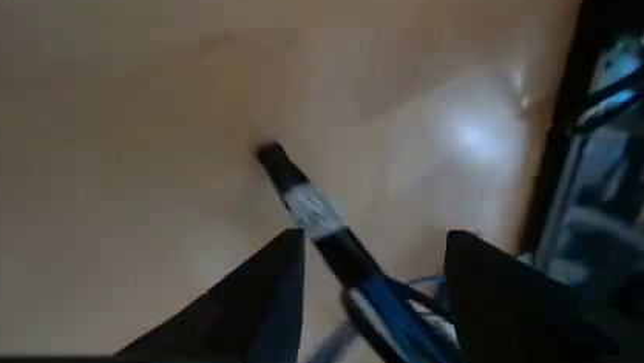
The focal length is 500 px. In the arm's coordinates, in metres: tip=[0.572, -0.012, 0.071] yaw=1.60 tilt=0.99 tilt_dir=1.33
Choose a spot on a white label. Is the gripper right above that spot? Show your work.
White label: at (317, 220)
Where the gripper would land: (208, 166)
Offset right in the image ≈ 0.016 m
Offset up in the image ≈ -0.019 m
Image right, in the arm's axes = (cos(yaw), sin(yaw)) = (cos(1.60), sin(1.60)) = (-0.029, 1.000)
Image up, in the arm's axes = (-sin(yaw), cos(yaw)) = (-1.000, -0.029)
Move = offset right · image right + offset up · image up = 0.016 · (-0.029, 1.000) + (-0.019) · (-1.000, -0.029) = (0.019, 0.017) m
New position = tip + move = (0.572, -0.012) + (0.019, 0.017) = (0.591, 0.005) m
Distance to move = √(0.019² + 0.017²) = 0.025 m
Lined up (within 0.02 m)? 0.025 ≥ 0.02, so no
